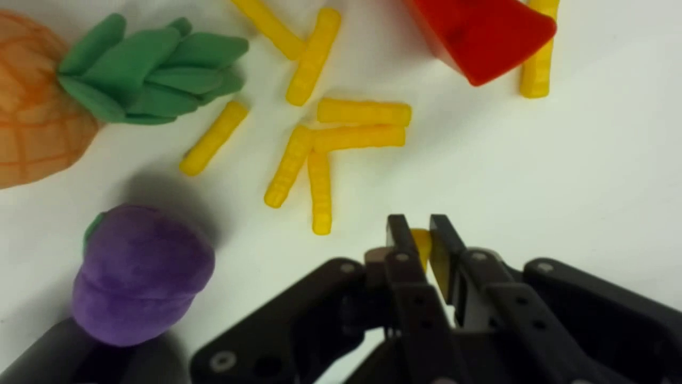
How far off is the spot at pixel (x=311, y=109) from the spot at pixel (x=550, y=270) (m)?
0.153 m
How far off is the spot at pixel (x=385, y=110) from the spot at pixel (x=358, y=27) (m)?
0.046 m
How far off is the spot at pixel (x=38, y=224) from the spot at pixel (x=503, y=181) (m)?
0.300 m
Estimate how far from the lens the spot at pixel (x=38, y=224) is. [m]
0.254 m
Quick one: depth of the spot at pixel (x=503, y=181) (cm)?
24.5 cm
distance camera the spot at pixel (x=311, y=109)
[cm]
22.6 cm
